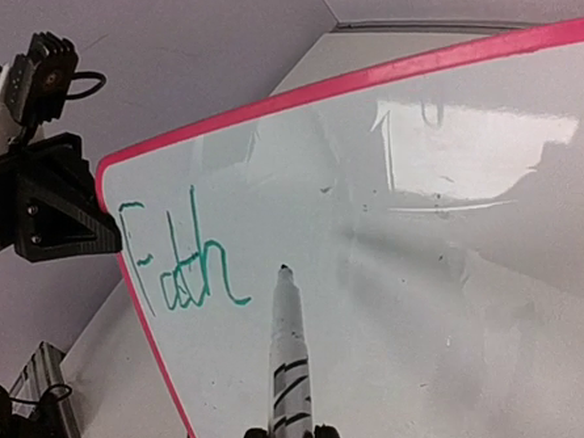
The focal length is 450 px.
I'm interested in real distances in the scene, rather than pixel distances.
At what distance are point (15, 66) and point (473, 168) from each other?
0.827ft

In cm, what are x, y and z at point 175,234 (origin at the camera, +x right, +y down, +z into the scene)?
(-5.9, 0.8, 22.3)

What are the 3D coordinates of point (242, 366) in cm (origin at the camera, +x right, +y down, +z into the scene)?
(-2.6, 7.7, 22.6)

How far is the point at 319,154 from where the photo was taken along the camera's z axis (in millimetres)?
155

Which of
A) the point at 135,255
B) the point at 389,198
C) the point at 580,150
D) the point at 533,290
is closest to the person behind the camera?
the point at 580,150

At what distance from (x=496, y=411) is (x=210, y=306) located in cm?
14.5

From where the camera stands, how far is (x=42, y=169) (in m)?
0.26

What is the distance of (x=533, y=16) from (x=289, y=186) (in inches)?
19.04

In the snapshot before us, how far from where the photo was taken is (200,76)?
26.19 inches

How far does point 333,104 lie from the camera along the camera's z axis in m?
0.14

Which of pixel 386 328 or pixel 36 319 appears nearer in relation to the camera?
pixel 386 328

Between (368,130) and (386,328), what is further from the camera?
(386,328)

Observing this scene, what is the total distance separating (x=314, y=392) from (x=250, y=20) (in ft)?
2.07

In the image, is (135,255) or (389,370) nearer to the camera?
(389,370)

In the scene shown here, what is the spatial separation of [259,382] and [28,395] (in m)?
0.60

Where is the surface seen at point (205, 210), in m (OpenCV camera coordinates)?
(-0.039, -0.004, 0.203)

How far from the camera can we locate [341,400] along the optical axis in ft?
0.62

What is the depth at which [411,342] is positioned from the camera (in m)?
0.16

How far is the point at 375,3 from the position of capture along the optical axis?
655mm

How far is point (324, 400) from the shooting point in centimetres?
19.4

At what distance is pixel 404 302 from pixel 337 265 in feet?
0.09

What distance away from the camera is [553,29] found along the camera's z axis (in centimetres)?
9.6

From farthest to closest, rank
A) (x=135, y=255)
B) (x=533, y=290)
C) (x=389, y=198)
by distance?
(x=135, y=255)
(x=389, y=198)
(x=533, y=290)
